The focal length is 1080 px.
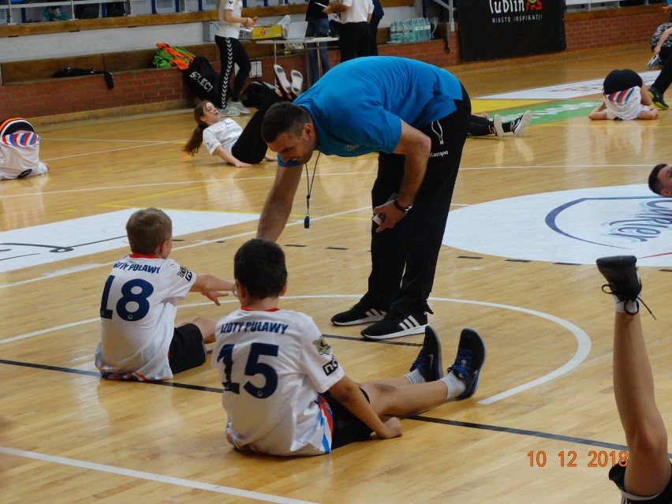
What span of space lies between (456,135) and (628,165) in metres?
5.09

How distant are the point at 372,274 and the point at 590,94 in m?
11.7

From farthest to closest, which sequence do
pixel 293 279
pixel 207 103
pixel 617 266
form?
pixel 207 103
pixel 293 279
pixel 617 266

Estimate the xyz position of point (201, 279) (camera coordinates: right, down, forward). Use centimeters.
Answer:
(-61, 13, 493)

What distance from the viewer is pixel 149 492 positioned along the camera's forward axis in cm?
350

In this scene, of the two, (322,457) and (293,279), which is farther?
(293,279)

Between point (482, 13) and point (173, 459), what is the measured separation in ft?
64.6

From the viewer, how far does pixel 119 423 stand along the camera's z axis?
424 cm

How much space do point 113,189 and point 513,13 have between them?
46.9 ft

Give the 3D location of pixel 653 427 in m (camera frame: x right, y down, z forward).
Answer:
(0.69, 0.38, 2.33)

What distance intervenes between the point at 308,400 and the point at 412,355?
1.32 metres

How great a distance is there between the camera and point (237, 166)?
11469 mm

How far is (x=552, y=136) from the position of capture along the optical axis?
1209 centimetres

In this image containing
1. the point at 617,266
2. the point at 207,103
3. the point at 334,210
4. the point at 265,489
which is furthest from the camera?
the point at 207,103

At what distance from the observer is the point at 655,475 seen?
7.68ft

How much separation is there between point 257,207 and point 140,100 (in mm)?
9249

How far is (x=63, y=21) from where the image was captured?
17.0 m

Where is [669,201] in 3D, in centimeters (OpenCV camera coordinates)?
(246, -37, 798)

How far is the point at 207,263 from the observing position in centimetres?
707

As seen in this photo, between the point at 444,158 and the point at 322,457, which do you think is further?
the point at 444,158

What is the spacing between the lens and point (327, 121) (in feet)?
14.9

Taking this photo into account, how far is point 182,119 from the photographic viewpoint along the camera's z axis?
16.8 meters

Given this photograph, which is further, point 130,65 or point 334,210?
point 130,65
